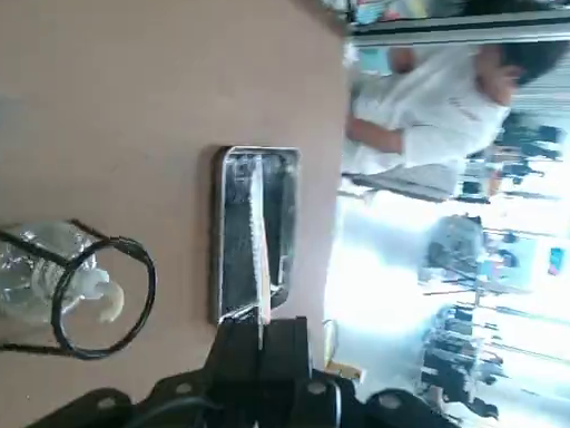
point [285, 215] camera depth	28.9 in
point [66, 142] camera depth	14.9 in
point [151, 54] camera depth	17.7 in
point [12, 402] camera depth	14.5 in
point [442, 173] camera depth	65.3 in
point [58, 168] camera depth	14.8 in
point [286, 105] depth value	27.7 in
